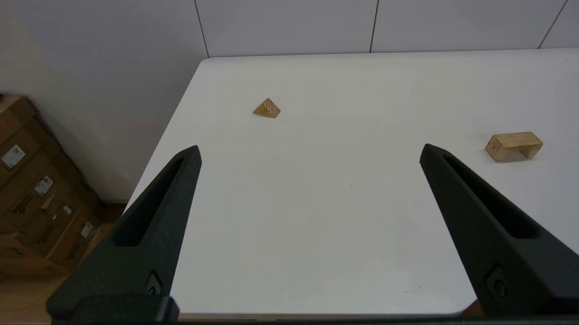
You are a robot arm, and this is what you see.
* **the spot at (393, 52) depth:** 0.708 m
* **Distance (the spot at (188, 201), the spot at (30, 49)):** 0.964 m
* **excess range of the spot at (552, 87) relative to the spot at (188, 201):** 0.484 m
* **depth at the spot at (30, 49):** 0.748 m
* **camera-to-spot at (228, 36) distance:** 0.686 m
* **distance camera to the spot at (181, 48):** 0.715 m
